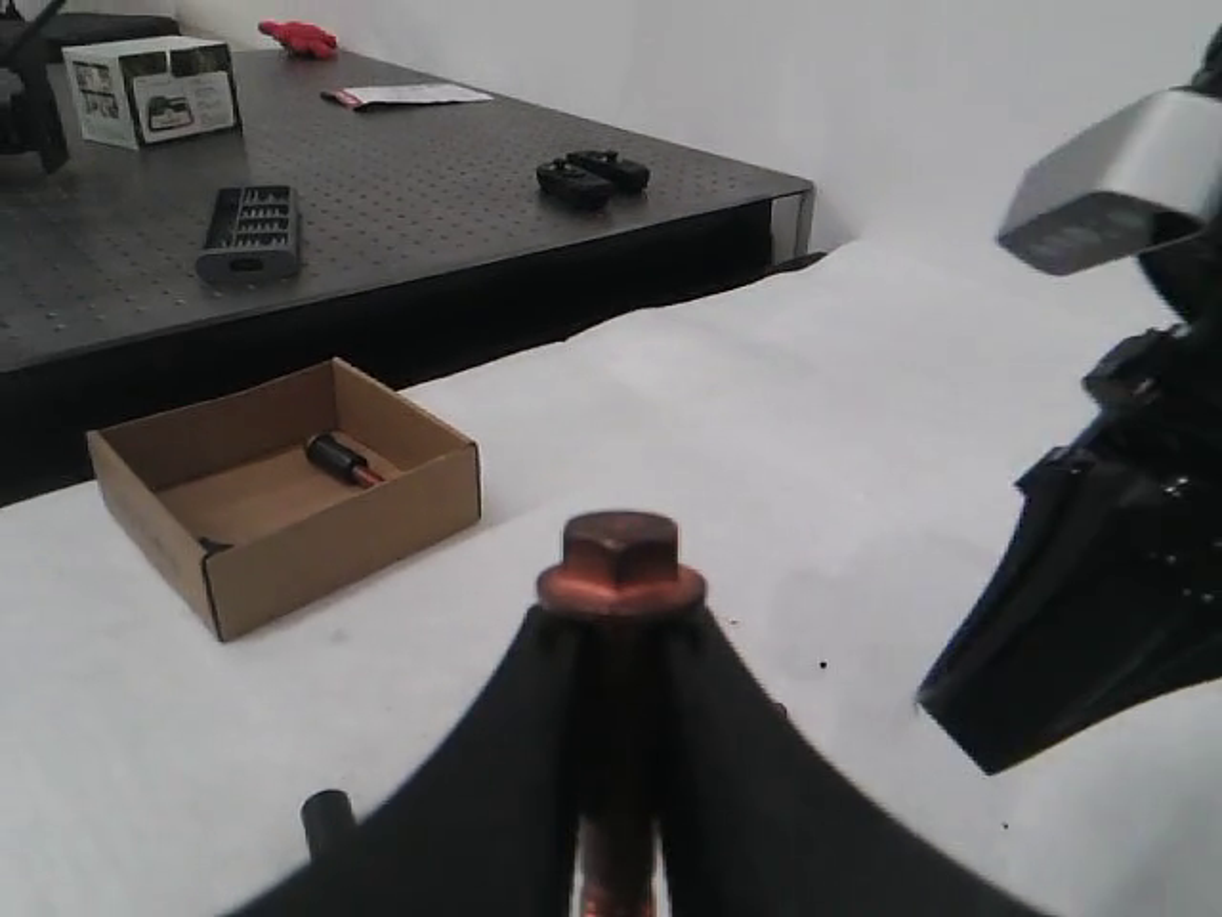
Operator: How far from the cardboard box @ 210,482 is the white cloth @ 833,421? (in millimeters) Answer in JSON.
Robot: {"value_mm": 392}
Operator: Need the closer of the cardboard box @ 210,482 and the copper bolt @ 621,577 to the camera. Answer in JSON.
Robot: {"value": "copper bolt"}
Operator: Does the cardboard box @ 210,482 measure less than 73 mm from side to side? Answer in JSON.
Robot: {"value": false}
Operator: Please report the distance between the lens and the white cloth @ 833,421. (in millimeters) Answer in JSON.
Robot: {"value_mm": 637}
